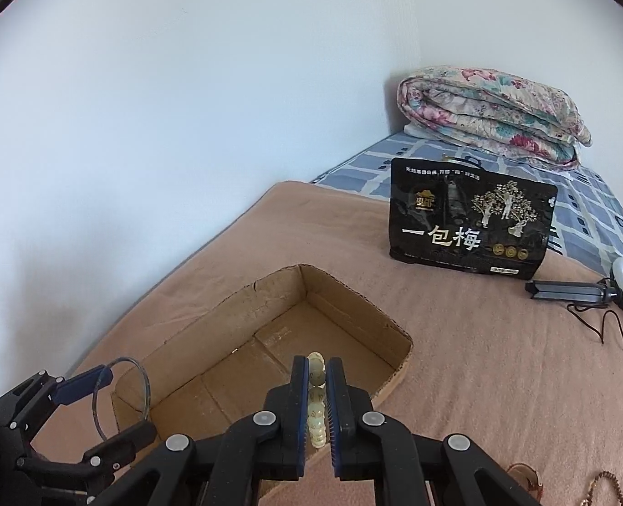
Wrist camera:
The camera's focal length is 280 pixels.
Question: Give the depth of point (359, 142) relative to the camera.
Answer: 85.9 cm.

Question: How far apart, point to point, are point (472, 140) and point (433, 319)?
Answer: 85.0 cm.

Question: From point (359, 142), how far is point (381, 403)?
Answer: 80.9 cm.

